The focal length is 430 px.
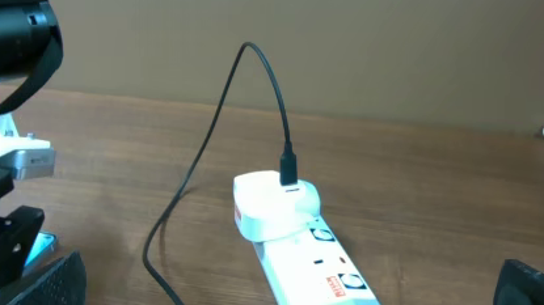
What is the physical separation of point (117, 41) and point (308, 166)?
35.7cm

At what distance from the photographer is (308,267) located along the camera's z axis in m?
0.329

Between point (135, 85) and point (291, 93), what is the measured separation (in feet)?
0.809

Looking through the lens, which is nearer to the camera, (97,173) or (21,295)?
(21,295)

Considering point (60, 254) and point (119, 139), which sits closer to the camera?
point (60, 254)

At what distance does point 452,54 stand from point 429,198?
9.16 inches

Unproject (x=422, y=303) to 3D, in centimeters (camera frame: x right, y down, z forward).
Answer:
(11.8, 11.7, 33.4)

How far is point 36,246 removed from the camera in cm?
35.9

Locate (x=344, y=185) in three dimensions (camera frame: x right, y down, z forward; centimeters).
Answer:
(8.1, 3.6, 47.7)

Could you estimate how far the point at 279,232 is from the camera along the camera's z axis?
0.348 metres

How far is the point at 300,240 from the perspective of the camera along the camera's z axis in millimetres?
351

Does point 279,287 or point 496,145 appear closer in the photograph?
point 279,287

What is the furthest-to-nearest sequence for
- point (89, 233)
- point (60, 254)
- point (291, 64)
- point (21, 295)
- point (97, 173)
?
point (291, 64)
point (97, 173)
point (89, 233)
point (60, 254)
point (21, 295)

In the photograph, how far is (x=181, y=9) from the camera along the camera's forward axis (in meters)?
0.600

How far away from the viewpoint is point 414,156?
0.541 meters

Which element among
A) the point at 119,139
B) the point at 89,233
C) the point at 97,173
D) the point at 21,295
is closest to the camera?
the point at 21,295

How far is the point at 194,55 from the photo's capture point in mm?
632

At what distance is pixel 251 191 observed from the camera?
36.0 centimetres

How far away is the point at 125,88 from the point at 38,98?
4.96 inches

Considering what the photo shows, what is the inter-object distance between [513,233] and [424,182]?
107 millimetres

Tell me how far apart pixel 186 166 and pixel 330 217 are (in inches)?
7.10

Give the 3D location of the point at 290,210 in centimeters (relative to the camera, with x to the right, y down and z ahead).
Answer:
(1.5, 4.6, 34.6)

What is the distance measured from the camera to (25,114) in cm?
60.3
